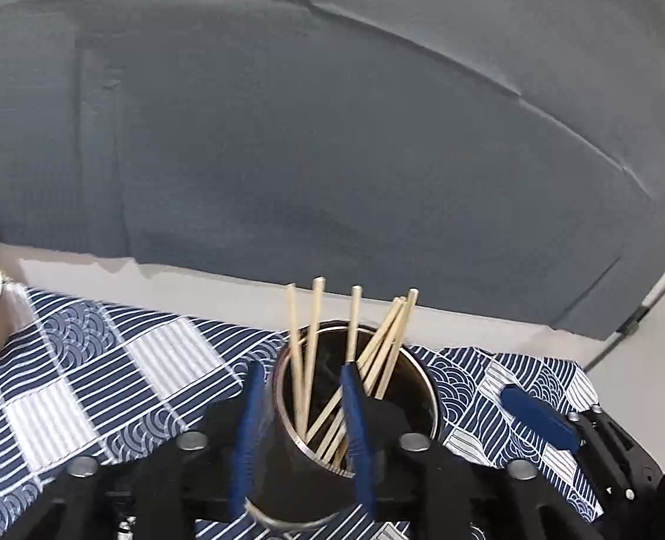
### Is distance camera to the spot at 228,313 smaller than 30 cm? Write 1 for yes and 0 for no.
0

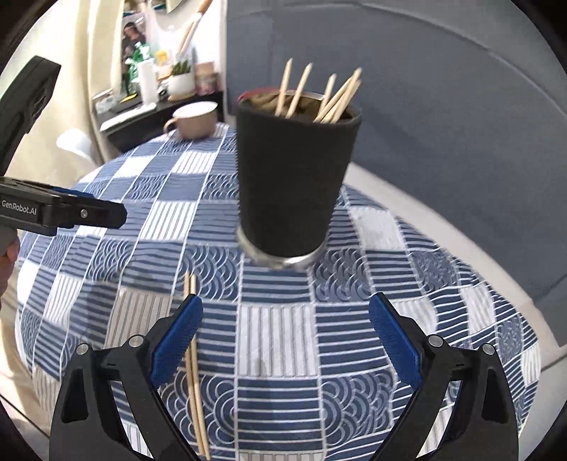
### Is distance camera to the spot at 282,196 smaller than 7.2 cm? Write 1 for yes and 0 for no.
0

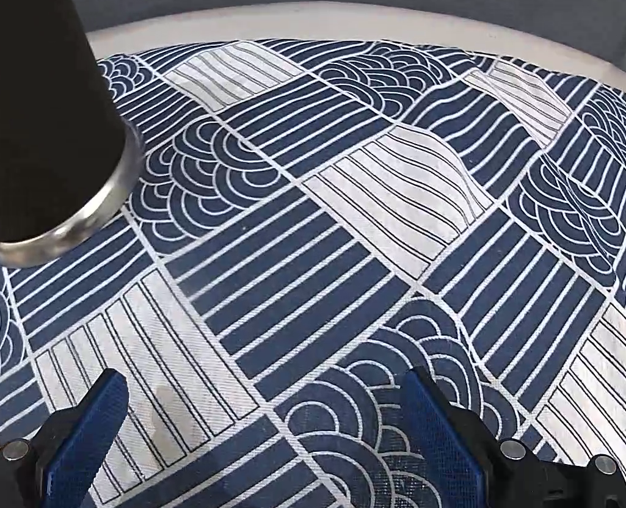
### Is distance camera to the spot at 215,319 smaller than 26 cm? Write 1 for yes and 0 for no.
1

